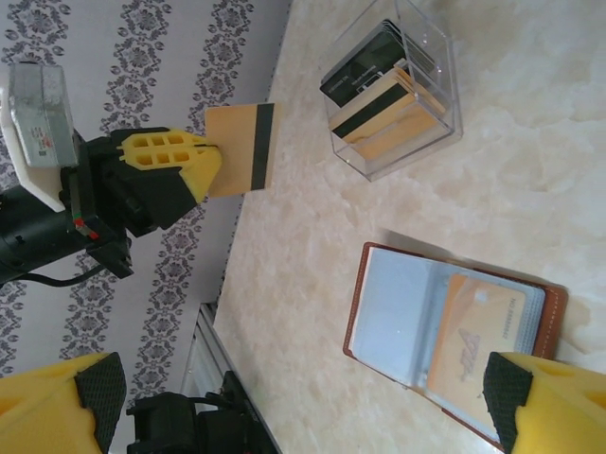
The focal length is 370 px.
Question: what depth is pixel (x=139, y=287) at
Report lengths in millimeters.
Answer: approx. 700 millimeters

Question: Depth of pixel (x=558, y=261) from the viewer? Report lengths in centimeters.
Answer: approx. 21.5 centimeters

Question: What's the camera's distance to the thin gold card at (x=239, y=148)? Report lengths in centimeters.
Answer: approx. 27.5 centimeters

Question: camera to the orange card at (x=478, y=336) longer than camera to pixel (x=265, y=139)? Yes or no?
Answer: no

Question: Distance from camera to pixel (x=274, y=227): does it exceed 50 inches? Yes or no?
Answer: no

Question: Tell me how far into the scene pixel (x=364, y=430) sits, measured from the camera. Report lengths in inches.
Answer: approx. 12.8 inches

